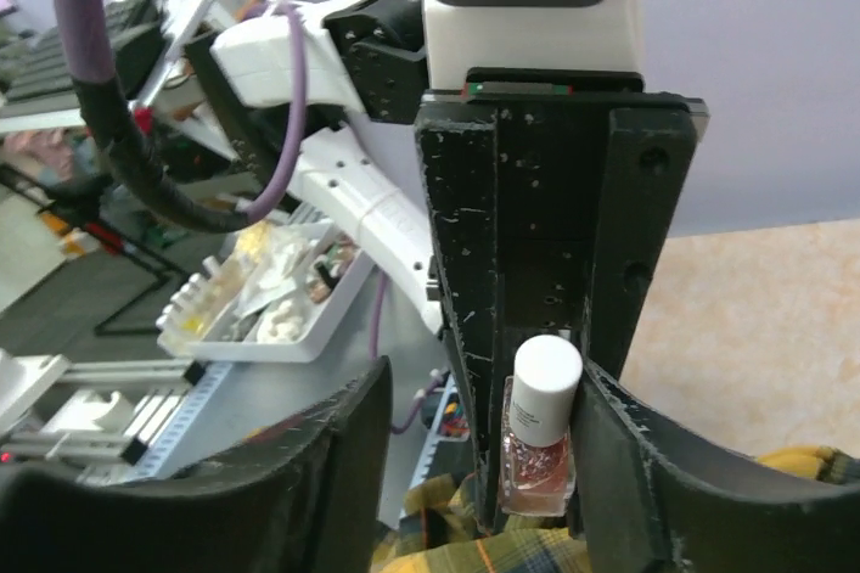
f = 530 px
**Down or up in the picture: which way must the nail polish bottle go to end up at the white cap at (546,364)?**
up

**Hey, can you tell me whether the nail polish bottle is to the left of the gripper?**
No.

**Assume the gripper stays where it is. Does the white cap at (546,364) need to move right to align with it?**
No.

